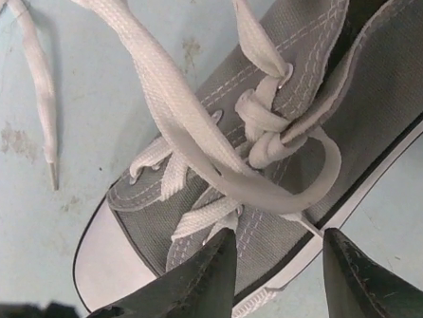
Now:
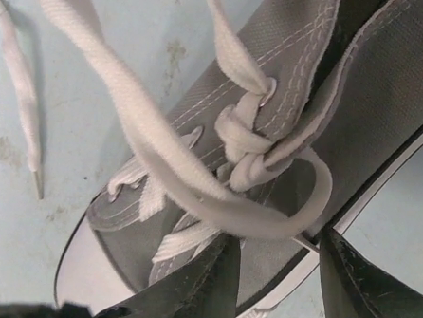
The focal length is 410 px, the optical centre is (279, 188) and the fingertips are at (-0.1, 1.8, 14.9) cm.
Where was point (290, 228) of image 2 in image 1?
[300, 203]
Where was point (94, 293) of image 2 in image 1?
[113, 275]
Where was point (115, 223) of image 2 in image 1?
[136, 203]
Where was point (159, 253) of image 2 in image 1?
[178, 231]
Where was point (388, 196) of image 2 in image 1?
[391, 180]
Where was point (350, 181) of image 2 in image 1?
[356, 163]
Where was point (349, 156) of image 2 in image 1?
[356, 139]
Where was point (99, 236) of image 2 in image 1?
[119, 217]
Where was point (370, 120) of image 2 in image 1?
[376, 104]
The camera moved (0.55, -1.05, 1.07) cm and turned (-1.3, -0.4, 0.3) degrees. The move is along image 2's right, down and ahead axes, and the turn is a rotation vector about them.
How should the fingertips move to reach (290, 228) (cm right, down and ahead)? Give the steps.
Same point in image 1: (300, 203)
Lens distortion: small
Corrected for the turn = (300, 203) rotated by (1.3, 0.4, -0.3) degrees = (303, 194)
Disparity in y = 194 - 228 = -34 px
Pixels from centre = 194 - 188 = 6 px
Depth = (focal length * move down - pixels from centre * move ahead) / disparity = (410 * (-1.05) - 6 * 1.07) / (-34) = (-430.5 - 6.42) / (-34) = -436.92 / (-34) = 12.9 cm
Right of the camera = (x - centre x) * depth / focal length = (290 - 279) * 12.9 / 410 = 0.3 cm
Down from the camera = (y - centre y) * depth / focal length = (228 - 188) * 12.9 / 410 = 1.3 cm
From the fingertips = (right, down, depth) - fingertips = (0.3, 1.3, 12.9) - (-0.1, 1.8, 14.9) = (0.4, -0.5, -2.0) cm
Would closing now pinch that exact spot? no
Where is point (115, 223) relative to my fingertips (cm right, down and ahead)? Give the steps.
Same point in image 1: (136, 203)
Lens distortion: small
Corrected for the turn = (136, 203) rotated by (1.3, 0.4, -0.3) degrees = (139, 194)
Disparity in y = 194 - 223 = -29 px
Pixels from centre = 194 - 188 = 6 px
Depth = (focal length * move down - pixels from centre * move ahead) / disparity = (410 * (-1.05) - 6 * 1.07) / (-29) = (-430.5 - 6.42) / (-29) = -436.92 / (-29) = 15.1 cm
Right of the camera = (x - centre x) * depth / focal length = (115 - 279) * 15.1 / 410 = -6.0 cm
Down from the camera = (y - centre y) * depth / focal length = (223 - 188) * 15.1 / 410 = 1.3 cm
From the fingertips = (right, down, depth) - fingertips = (-6.0, 1.3, 15.1) - (-0.1, 1.8, 14.9) = (-5.9, -0.5, 0.2) cm
Would closing now pinch that exact spot? no
